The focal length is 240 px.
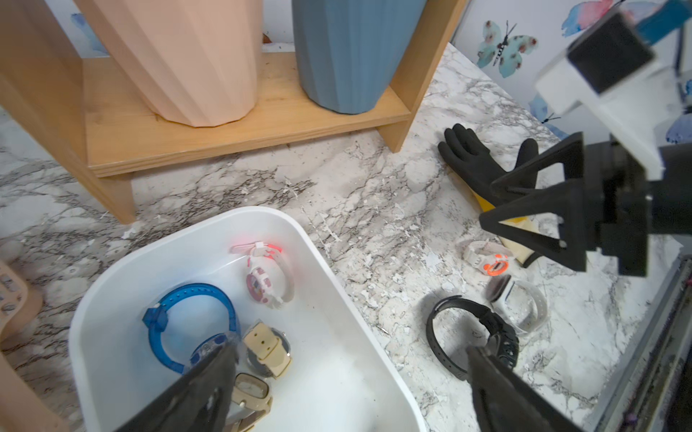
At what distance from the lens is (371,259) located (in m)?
0.29

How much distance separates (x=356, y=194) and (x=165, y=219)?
0.743 ft

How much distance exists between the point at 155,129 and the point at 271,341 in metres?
0.21

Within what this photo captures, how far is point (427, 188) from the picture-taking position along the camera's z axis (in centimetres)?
37.4

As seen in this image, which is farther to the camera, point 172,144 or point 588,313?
point 588,313

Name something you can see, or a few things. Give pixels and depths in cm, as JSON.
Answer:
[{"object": "storage box", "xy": [285, 222], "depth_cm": 22.7}]

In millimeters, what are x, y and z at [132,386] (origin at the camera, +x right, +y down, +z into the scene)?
(-161, 115, 179)

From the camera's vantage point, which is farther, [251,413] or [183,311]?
[183,311]

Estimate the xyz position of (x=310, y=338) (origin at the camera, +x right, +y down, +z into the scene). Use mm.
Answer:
(-38, 109, 238)

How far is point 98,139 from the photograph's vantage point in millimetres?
208

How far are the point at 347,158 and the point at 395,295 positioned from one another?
199mm

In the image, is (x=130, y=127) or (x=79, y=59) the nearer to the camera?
(x=130, y=127)

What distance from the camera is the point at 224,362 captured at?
0.09 meters

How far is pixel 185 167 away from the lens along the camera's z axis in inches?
11.89

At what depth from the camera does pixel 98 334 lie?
0.542ft

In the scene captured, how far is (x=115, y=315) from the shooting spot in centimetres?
18.1

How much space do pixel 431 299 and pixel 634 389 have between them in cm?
25.9

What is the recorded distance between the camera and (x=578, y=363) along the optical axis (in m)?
0.28
